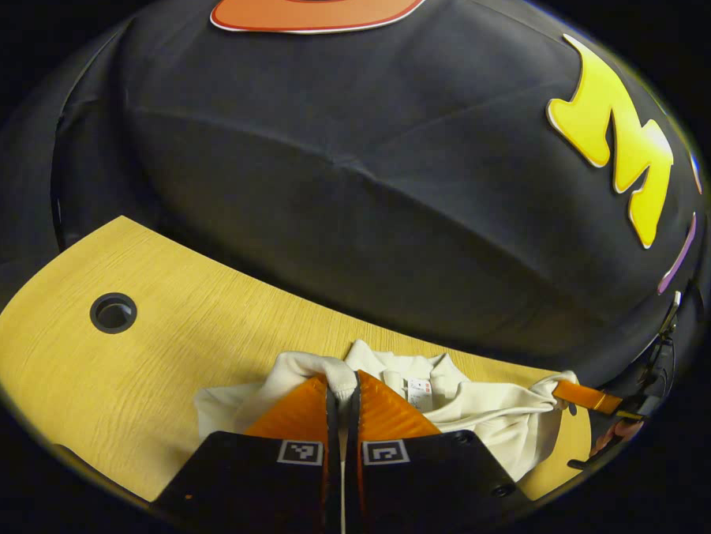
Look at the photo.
Operator: Estimate the distance from the camera to pixel (493,212).
Robot: 234 millimetres
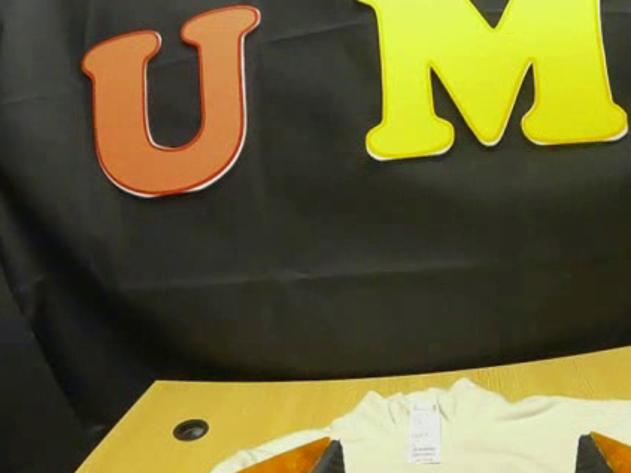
Operator: Estimate the distance from the camera to pixel (248,409).
Robot: 646 millimetres
